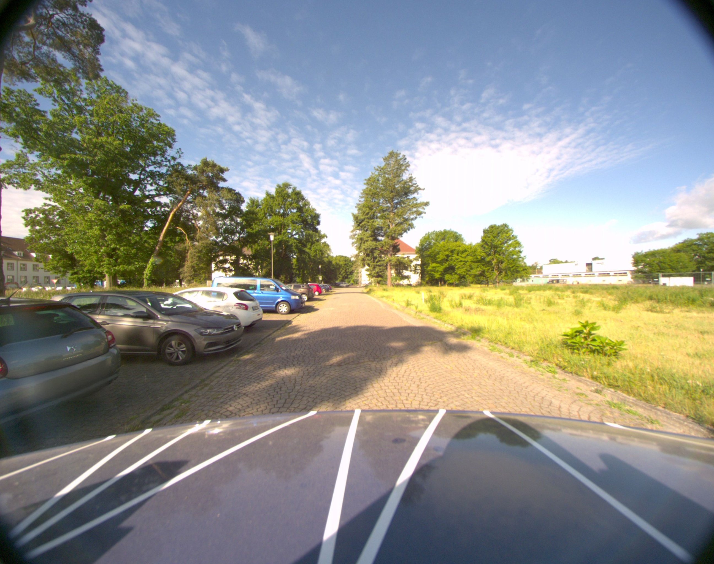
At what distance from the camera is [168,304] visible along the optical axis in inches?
241

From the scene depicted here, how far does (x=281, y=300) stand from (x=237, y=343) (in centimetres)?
721

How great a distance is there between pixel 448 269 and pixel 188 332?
6874 centimetres

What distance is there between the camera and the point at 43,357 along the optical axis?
8.86ft

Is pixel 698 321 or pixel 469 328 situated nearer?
pixel 469 328

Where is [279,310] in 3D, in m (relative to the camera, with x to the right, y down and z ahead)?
(-4.07, 1.34, 12.93)

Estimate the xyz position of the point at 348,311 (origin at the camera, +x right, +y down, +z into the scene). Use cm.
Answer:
(-61, 154, 1480)

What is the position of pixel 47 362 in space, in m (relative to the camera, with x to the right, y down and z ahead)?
(-3.37, 0.84, 2.72)

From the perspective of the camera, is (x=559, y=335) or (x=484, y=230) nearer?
(x=559, y=335)

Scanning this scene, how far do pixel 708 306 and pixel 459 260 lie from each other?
43472 mm

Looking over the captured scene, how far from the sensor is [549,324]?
917 centimetres

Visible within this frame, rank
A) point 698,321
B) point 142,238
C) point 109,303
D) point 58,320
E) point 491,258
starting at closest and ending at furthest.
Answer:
point 58,320 → point 109,303 → point 698,321 → point 142,238 → point 491,258

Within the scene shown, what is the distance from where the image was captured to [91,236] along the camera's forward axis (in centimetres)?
3103

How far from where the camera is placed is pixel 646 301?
13516 millimetres

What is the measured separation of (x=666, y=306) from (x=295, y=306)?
744 inches

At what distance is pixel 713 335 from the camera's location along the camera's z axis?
7242 mm

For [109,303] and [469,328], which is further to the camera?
[469,328]

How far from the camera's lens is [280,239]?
58.3 m

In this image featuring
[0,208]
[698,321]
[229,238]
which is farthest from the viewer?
[229,238]

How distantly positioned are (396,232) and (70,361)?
48405 mm

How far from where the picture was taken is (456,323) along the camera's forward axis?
9.41 m

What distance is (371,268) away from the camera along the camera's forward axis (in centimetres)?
5479

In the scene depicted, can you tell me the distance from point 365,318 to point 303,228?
56.1m
